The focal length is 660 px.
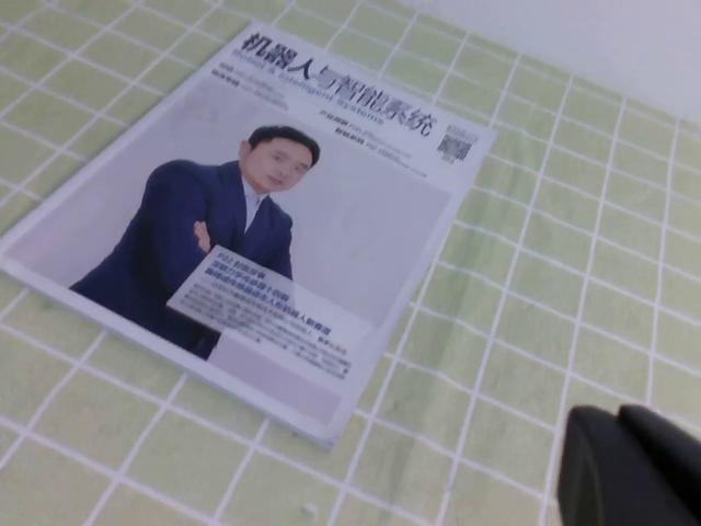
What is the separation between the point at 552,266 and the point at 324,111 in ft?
0.648

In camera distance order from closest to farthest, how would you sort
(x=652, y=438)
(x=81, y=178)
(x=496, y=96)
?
1. (x=652, y=438)
2. (x=81, y=178)
3. (x=496, y=96)

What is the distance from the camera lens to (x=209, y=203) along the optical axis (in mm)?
413

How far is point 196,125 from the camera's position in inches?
17.78

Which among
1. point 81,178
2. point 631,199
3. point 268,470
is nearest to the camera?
point 268,470

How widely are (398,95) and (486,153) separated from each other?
0.275ft

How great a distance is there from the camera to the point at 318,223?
424 mm

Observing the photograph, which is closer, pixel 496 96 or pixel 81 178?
pixel 81 178

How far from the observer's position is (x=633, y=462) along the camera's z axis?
94 mm

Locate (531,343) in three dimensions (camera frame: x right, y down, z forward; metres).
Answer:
(0.112, 0.040, 0.407)

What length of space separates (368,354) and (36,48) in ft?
1.038

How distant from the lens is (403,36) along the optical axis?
573mm

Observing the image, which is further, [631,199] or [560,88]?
[560,88]

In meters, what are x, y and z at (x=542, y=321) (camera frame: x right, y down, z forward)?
(0.122, 0.028, 0.419)

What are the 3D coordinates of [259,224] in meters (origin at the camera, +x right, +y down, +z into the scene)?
(-0.056, -0.033, 0.413)

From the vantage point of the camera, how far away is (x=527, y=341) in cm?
40.7

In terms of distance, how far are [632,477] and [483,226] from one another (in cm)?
37.8

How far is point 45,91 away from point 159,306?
0.186 metres

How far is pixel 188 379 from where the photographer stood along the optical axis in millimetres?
345

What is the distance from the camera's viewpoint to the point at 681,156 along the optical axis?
1.825 feet

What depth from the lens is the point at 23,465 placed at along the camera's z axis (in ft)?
0.997

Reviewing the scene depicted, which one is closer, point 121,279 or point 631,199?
point 121,279

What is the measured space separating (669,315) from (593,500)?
0.393 metres
